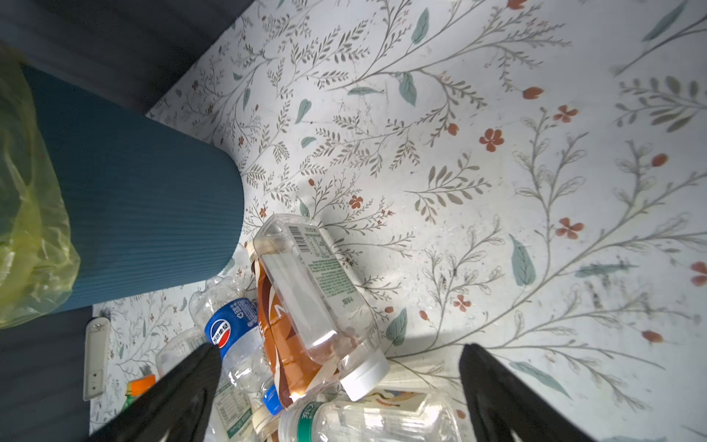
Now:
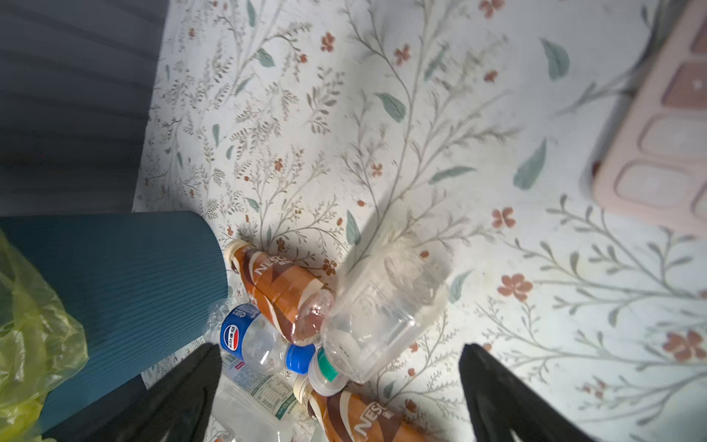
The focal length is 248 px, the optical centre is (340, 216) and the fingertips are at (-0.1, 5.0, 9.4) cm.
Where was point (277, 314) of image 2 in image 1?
[282, 373]
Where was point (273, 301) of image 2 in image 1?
[283, 360]
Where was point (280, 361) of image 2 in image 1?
[258, 388]
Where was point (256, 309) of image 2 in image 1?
[254, 317]
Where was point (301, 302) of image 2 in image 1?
[310, 386]
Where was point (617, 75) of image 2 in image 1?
out of view
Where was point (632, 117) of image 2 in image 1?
out of view
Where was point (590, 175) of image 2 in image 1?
out of view
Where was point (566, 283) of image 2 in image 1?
out of view
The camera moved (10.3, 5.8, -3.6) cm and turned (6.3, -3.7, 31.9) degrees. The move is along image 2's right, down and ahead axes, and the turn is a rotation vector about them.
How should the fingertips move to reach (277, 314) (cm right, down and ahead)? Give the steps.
Same point in image 1: (282, 373)
Lens distortion: small
With the camera's turn undone = (282, 373) rotated by (-6.3, 3.7, -31.9) degrees = (400, 416)
Shift in x = 400 - 277 = 123 px
Pixels from centre = 400 - 340 = 60 px
Depth = (focal length * move right - pixels from centre * move ahead) / shift = (248 * 10.3 - 60 * (-3.6)) / 123 = (2554.4 - (-216)) / 123 = 2770.4 / 123 = 22.5 cm
Right of the camera ≈ -5.7 cm
Down from the camera ≈ 8.3 cm
From the fingertips = (right, down, depth) - fingertips = (-5.7, 8.3, 22.5) - (-0.1, 5.0, 9.4) = (-5.6, 3.3, 13.1) cm
If I closed now, would that point be between the fingertips? no
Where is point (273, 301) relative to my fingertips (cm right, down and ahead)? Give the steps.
Same point in image 1: (283, 360)
Lens distortion: small
With the camera's turn undone = (283, 360) rotated by (-6.3, 3.7, -31.9) degrees = (393, 402)
Shift in x = 393 - 273 = 120 px
Pixels from centre = 393 - 340 = 53 px
Depth = (focal length * move right - pixels from centre * move ahead) / shift = (248 * 10.3 - 53 * (-3.6)) / 120 = (2554.4 - (-190.8)) / 120 = 2745.2 / 120 = 22.9 cm
Right of the camera ≈ -6.2 cm
Down from the camera ≈ 7.3 cm
From the fingertips = (right, down, depth) - fingertips = (-6.2, 7.3, 22.9) - (-0.1, 5.0, 9.4) = (-6.1, 2.3, 13.5) cm
If I closed now, would that point be between the fingertips? no
